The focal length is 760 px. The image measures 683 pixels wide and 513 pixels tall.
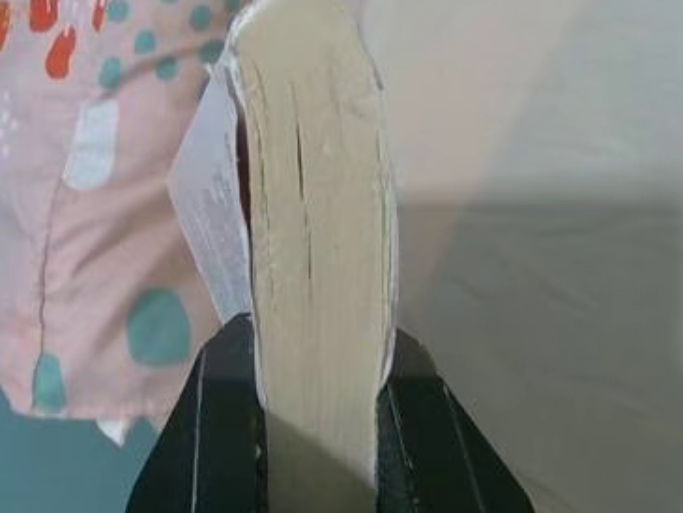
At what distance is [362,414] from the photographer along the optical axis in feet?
0.261

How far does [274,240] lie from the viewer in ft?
0.267

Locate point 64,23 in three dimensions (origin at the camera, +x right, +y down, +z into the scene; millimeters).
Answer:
(-165, -140, 435)

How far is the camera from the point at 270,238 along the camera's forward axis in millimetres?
82

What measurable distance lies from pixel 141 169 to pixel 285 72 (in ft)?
1.151

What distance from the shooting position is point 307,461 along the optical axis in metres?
0.078

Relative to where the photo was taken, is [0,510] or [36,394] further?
[0,510]

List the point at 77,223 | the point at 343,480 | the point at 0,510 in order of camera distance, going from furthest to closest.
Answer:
the point at 0,510, the point at 77,223, the point at 343,480

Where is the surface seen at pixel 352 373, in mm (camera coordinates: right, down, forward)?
(1, 12, 80)

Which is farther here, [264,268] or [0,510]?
[0,510]

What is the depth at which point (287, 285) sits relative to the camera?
8.1cm

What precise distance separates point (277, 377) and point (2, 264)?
16.45 inches

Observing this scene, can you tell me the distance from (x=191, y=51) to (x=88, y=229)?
0.119 meters

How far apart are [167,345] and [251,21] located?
0.363m

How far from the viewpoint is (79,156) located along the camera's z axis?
418 millimetres

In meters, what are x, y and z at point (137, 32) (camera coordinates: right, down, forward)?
(-0.116, -0.127, 0.420)

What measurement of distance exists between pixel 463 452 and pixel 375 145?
33 mm

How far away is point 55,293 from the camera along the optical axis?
416 mm

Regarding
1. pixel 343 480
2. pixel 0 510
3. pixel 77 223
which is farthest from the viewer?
pixel 0 510

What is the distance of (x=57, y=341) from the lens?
412mm

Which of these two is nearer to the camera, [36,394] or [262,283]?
[262,283]

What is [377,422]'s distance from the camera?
8.0 centimetres

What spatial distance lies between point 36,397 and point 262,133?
38.2 centimetres
